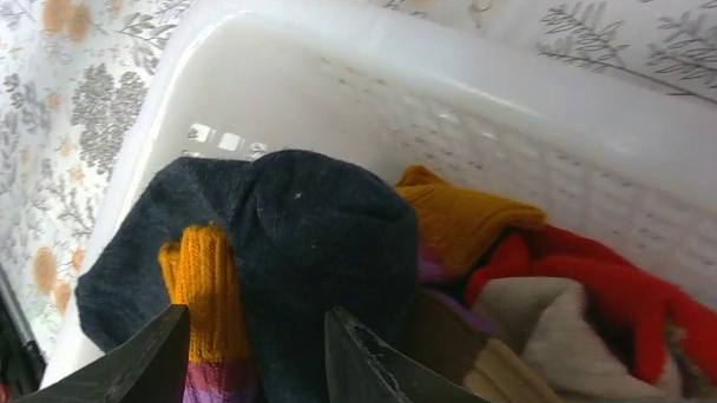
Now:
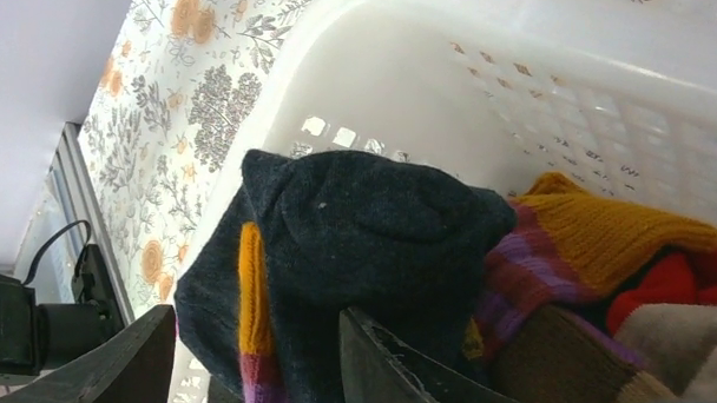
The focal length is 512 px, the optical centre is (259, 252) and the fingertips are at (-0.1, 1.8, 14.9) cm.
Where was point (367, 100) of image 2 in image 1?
[250, 106]
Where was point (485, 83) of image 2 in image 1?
[352, 91]
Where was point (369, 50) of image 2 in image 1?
[246, 60]
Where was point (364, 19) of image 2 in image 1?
[239, 32]
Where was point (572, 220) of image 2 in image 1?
[434, 209]
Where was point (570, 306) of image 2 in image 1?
[437, 286]
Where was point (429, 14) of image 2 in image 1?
[297, 31]
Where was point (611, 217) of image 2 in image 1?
[464, 205]
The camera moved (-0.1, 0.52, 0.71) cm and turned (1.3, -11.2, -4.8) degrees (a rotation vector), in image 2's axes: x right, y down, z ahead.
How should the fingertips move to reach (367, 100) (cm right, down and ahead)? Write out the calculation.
Same point in image 1: (250, 106)
Lens distortion: small
Without the rotation = (250, 106) rotated by (-1.3, 11.2, 4.8) degrees = (363, 120)
Parallax in y = 120 - 100 = 20 px
Pixels from centre = 120 - 252 = -132 px
Depth = (focal length * move down - pixels from centre * move ahead) / parallax = (512 * 0.52 - (-132) * 0.71) / 20 = (266.24 - (-93.72)) / 20 = 359.96 / 20 = 18.0 cm
Right of the camera = (x - centre x) * depth / focal length = (367 - 259) * 18.0 / 512 = 3.8 cm
Down from the camera = (y - centre y) * depth / focal length = (100 - 252) * 18.0 / 512 = -5.3 cm
From the fingertips = (right, down, depth) - fingertips = (3.8, -5.3, 18.0) - (-0.1, 1.8, 14.9) = (3.9, -7.1, 3.1) cm
Would closing now pinch that exact spot? no
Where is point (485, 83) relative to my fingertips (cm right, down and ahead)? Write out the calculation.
Same point in image 1: (352, 91)
Lens distortion: small
Without the rotation = (352, 91) rotated by (-1.3, 11.2, 4.8) degrees = (473, 108)
Parallax in y = 108 - 83 = 25 px
Pixels from centre = 108 - 252 = -144 px
Depth = (focal length * move down - pixels from centre * move ahead) / parallax = (512 * 0.52 - (-144) * 0.71) / 25 = (266.24 - (-102.24)) / 25 = 368.48 / 25 = 14.7 cm
Right of the camera = (x - centre x) * depth / focal length = (485 - 259) * 14.7 / 512 = 6.5 cm
Down from the camera = (y - centre y) * depth / focal length = (83 - 252) * 14.7 / 512 = -4.9 cm
From the fingertips = (right, down, depth) - fingertips = (6.5, -4.9, 14.7) - (-0.1, 1.8, 14.9) = (6.6, -6.7, -0.2) cm
Would closing now pinch that exact spot? no
